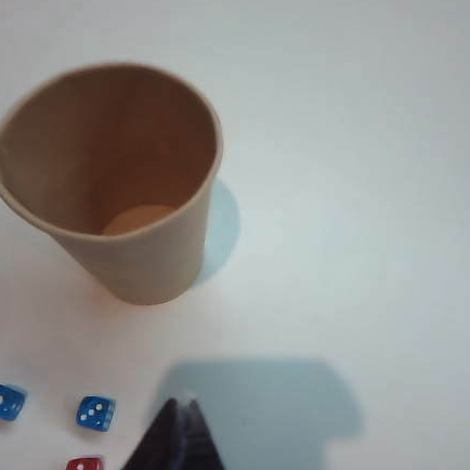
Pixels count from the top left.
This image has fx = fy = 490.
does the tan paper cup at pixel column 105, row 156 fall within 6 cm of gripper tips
No
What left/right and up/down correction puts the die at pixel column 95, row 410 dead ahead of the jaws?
Go 4.6 cm to the left and 9.2 cm down.
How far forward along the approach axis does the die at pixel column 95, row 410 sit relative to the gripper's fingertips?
Estimated 6.5 cm.
